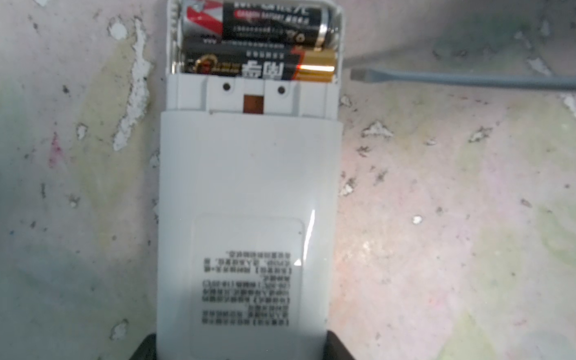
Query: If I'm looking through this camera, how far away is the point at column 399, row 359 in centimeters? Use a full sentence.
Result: Along the camera's viewing axis, the point at column 399, row 359 is 11.1 centimeters out.
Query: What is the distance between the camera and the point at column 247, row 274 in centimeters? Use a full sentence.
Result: The range from the camera to the point at column 247, row 274 is 7.5 centimeters.
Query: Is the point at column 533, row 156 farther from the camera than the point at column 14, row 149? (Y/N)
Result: Y.
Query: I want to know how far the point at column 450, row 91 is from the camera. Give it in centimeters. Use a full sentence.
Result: The estimated depth of the point at column 450, row 91 from the camera is 11.0 centimeters.
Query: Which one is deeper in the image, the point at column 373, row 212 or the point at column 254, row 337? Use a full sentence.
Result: In this photo, of the point at column 254, row 337 and the point at column 373, row 212, the more distant one is the point at column 373, row 212.
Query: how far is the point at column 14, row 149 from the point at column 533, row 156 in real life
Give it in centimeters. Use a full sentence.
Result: The point at column 14, row 149 lies at a distance from the point at column 533, row 156 of about 18.2 centimeters.
